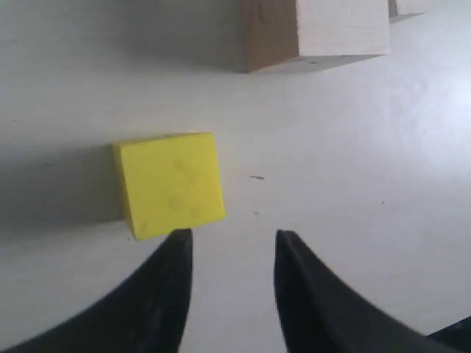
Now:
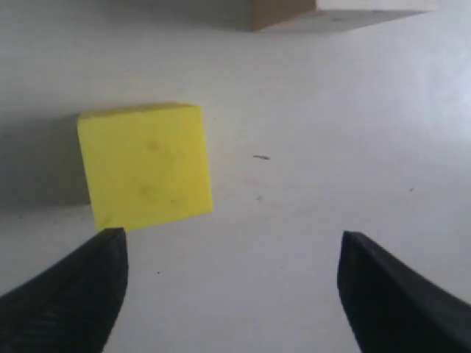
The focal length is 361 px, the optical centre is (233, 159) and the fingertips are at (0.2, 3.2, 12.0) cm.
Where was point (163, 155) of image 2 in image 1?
[187, 172]
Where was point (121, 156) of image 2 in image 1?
[155, 174]
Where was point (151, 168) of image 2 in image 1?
[178, 183]
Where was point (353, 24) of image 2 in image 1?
[327, 65]
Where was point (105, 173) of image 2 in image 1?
[143, 188]
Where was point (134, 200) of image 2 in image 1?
[165, 209]
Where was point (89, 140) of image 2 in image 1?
[130, 162]
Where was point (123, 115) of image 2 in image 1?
[155, 142]
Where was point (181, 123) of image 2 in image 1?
[199, 146]
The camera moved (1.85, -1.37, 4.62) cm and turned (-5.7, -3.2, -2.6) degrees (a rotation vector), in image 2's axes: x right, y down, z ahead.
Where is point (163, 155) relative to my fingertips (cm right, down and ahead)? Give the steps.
In image 1: (187, 172)
Lens distortion: small
With the camera's turn undone = (187, 172) rotated by (5.7, 3.2, 2.6) degrees = (208, 134)
Parallax in x = 208 − 163 = 45 px
Pixels from centre = 208 − 233 = -25 px
Depth = (focal length × move right − pixels from centre × move ahead) ÷ parallax = (361 × 1.85 − (-25) × 4.62) ÷ 45 = (667.85 − (-115.5)) ÷ 45 = 783.35 ÷ 45 = 17.4 cm
Right of the camera = (x − centre x) × depth ÷ focal length = (163 − 233) × 17.4 ÷ 361 = -3.4 cm
Down from the camera = (y − centre y) × depth ÷ focal length = (155 − 159) × 17.4 ÷ 361 = -0.2 cm
From the fingertips = (right, down, depth) − fingertips = (-3.4, -0.2, 17.4) − (0.2, 3.2, 12.0) = (-3.6, -3.4, 5.4) cm
Between the fingers? no
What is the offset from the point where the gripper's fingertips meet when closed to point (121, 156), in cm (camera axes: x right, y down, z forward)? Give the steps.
In image 1: (155, 174)
Lens distortion: small
With the camera's turn undone = (155, 174) rotated by (5.7, 3.2, 2.6) degrees = (176, 135)
Parallax in x = 176 − 121 = 55 px
Pixels from centre = 176 − 233 = -57 px
Depth = (focal length × move right − pixels from centre × move ahead) ÷ parallax = (361 × 1.85 − (-57) × 4.62) ÷ 55 = (667.85 − (-263.34)) ÷ 55 = 931.19 ÷ 55 = 16.9 cm
Right of the camera = (x − centre x) × depth ÷ focal length = (121 − 233) × 16.9 ÷ 361 = -5.2 cm
Down from the camera = (y − centre y) × depth ÷ focal length = (156 − 159) × 16.9 ÷ 361 = -0.1 cm
From the fingertips = (right, down, depth) − fingertips = (-5.2, -0.1, 16.9) − (0.2, 3.2, 12.0) = (-5.4, -3.3, 4.9) cm
Between the fingers? no
